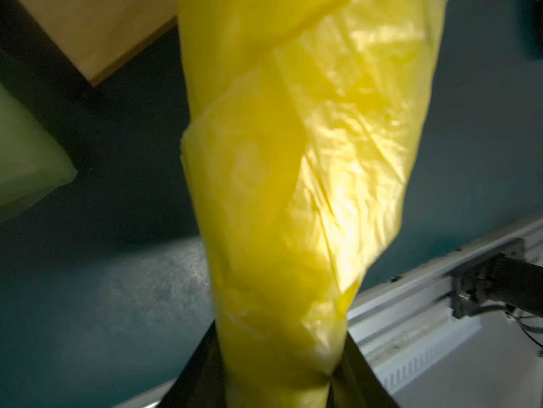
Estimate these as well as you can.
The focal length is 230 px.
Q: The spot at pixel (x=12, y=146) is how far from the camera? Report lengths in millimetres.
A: 89mm from the camera.
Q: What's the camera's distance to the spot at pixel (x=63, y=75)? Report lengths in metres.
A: It's roughly 0.122m from the lens.
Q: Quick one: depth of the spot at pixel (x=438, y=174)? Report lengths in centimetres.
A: The spot at pixel (x=438, y=174) sits about 27.3cm away.
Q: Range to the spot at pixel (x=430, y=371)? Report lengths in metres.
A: I'd say 0.317m.
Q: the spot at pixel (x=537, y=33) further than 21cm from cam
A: Yes.
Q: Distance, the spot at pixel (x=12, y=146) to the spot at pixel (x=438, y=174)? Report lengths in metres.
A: Just about 0.355m.
